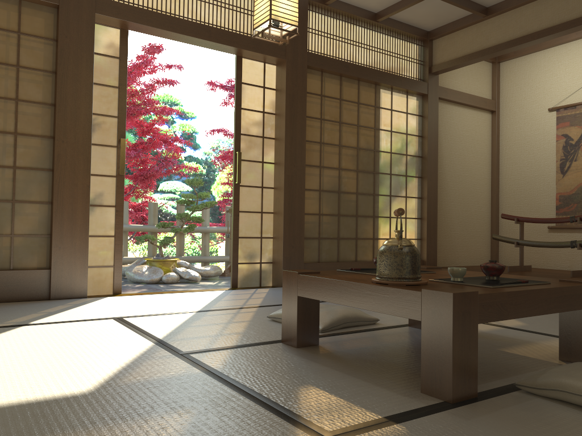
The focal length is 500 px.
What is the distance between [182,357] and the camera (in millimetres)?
2106

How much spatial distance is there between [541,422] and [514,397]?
0.72 ft

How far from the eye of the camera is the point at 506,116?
6785 mm

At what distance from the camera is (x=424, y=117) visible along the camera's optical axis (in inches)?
241

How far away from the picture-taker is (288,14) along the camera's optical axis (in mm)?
3212

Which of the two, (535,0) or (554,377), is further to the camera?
(535,0)

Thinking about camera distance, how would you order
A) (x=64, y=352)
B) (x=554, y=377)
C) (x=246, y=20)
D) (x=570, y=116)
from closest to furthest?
(x=554, y=377)
(x=64, y=352)
(x=246, y=20)
(x=570, y=116)

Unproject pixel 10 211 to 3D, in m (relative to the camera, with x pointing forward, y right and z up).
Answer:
(3.69, -2.05, 0.05)

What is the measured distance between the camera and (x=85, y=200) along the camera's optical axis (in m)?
3.89

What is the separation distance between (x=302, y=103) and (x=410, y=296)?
3.59m

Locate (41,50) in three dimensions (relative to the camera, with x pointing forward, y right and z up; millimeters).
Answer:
(3813, -1885, 1266)

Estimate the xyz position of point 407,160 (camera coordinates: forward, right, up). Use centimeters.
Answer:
(599, 139, 69)

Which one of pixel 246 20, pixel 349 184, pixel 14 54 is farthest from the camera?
pixel 349 184

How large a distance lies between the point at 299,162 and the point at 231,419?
148 inches

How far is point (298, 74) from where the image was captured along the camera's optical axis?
5011 millimetres

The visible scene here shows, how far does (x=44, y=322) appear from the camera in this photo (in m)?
2.83

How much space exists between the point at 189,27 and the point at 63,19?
102cm

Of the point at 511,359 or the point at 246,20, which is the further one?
the point at 246,20

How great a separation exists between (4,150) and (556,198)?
589 centimetres

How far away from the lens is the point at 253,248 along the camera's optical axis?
493 centimetres

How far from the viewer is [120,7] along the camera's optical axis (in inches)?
160

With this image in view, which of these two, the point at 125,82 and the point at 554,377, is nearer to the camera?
the point at 554,377

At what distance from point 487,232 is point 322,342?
5.04m
